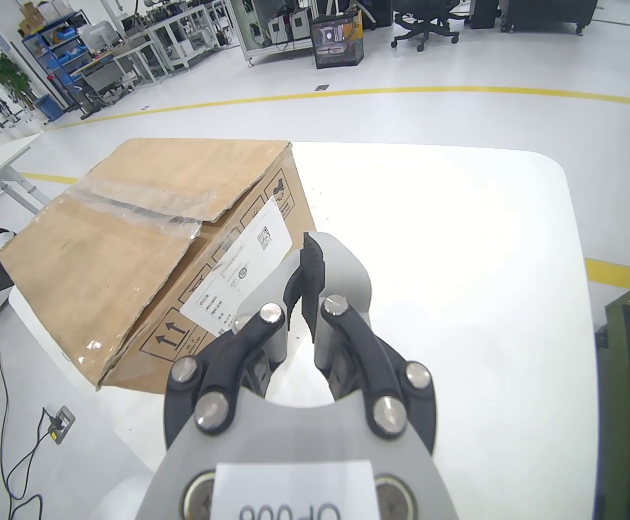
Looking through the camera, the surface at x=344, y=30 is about 2.078 meters away.
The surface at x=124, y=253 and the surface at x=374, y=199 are 0.331 meters apart.
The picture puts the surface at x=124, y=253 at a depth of 0.193 meters.
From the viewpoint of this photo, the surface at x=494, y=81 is 1.540 meters away.
